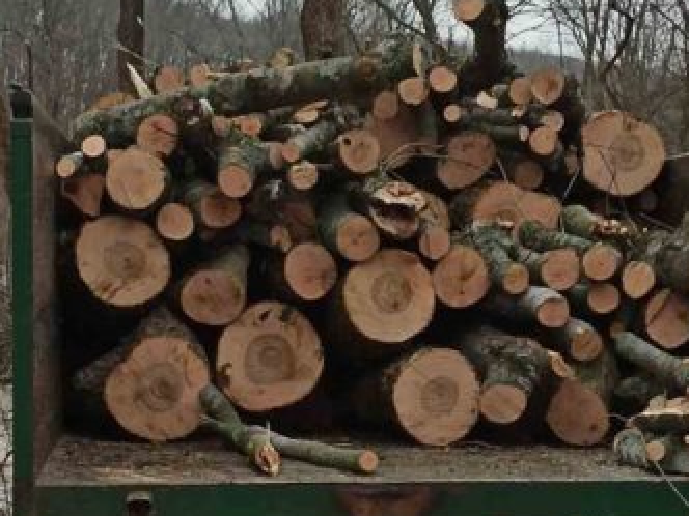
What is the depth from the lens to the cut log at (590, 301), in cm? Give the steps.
Opposite edges: (564, 295), (621, 298)
Real span parallel to the image plane ≈ 19.1 cm
Apparent span = √((621 - 564)² + (298 - 295)²) = 57 px
Focal length ≈ 1560 px
Depth = focal length × real span / apparent span = 1560 × 19.1 / 57 = 522.7 cm
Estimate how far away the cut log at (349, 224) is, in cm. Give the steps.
Opposite edges: (320, 207), (374, 255)
Real span parallel to the image plane ≈ 23.1 cm
Apparent span = √((374 - 320)² + (255 - 207)²) = 72 px
Depth = focal length × real span / apparent span = 1560 × 23.1 / 72 = 500.5 cm
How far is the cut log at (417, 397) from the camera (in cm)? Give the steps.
Opposite edges: (355, 396), (480, 396)
Real span parallel to the image plane ≈ 38.1 cm
Apparent span = 480 - 355 = 125 px
Depth = focal length × real span / apparent span = 1560 × 38.1 / 125 = 475.5 cm
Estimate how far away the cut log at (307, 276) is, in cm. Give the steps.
Opposite edges: (268, 271), (339, 271)
Real span parallel to the image plane ≈ 22.6 cm
Apparent span = 339 - 268 = 71 px
Depth = focal length × real span / apparent span = 1560 × 22.6 / 71 = 496.6 cm
